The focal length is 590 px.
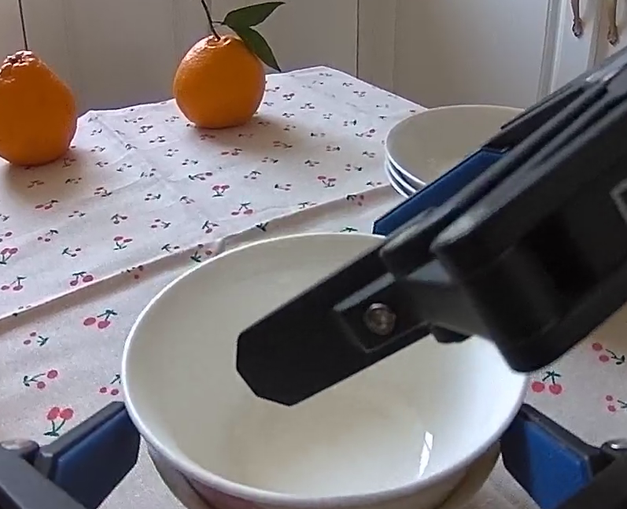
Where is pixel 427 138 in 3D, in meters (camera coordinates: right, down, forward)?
(0.079, -0.081, 0.400)

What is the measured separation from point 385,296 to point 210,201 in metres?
0.304

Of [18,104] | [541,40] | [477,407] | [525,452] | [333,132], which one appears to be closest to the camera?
[525,452]

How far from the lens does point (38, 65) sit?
1.356 feet

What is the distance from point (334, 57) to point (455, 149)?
1.001m

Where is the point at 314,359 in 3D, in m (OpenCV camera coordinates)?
(0.000, 0.019, 0.108)

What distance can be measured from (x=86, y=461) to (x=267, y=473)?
69 mm

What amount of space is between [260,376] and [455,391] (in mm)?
80

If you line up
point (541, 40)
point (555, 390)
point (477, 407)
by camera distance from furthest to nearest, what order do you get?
point (541, 40)
point (555, 390)
point (477, 407)

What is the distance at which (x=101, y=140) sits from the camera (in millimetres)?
484

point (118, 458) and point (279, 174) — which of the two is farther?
point (279, 174)

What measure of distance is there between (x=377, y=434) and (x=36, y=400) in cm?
15.3

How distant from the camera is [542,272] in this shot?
0.061 meters

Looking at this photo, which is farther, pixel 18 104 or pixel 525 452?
pixel 18 104

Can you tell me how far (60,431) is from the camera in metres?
0.220

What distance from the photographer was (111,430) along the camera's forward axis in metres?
0.126

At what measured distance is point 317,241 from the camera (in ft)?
0.656

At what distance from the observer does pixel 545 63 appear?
3.019 feet

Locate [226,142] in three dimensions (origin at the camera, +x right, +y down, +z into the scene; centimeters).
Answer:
(-7.2, -9.3, 47.5)

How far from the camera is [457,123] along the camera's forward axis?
1.350ft

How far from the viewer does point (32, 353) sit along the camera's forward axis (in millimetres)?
260

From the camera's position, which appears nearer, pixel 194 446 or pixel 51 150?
pixel 194 446

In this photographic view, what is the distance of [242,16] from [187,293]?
0.343 metres
